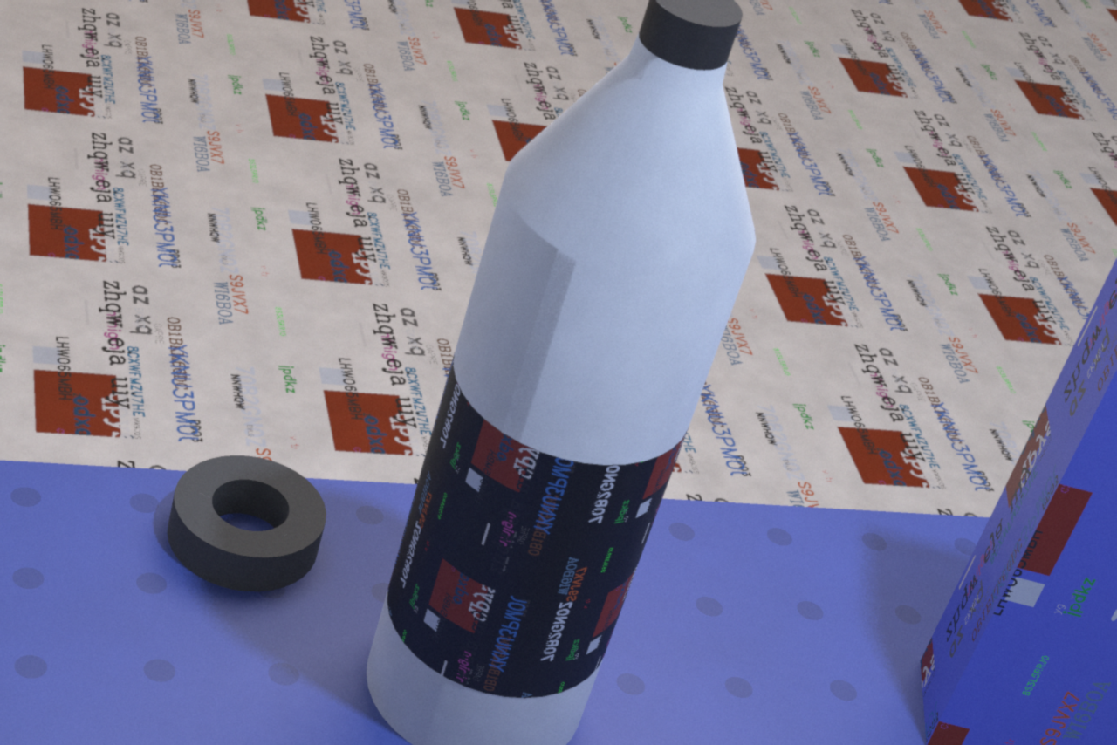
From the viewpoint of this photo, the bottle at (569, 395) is 731 millimeters away.
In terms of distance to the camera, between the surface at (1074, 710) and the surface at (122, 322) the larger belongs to the surface at (122, 322).
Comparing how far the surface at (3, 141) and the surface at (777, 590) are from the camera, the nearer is the surface at (777, 590).
